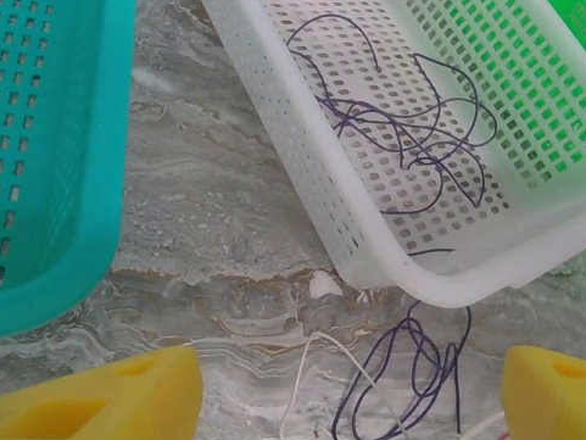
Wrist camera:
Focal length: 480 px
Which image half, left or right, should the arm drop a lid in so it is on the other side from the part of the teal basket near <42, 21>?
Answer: Right
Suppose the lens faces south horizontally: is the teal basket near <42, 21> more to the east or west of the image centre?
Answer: East
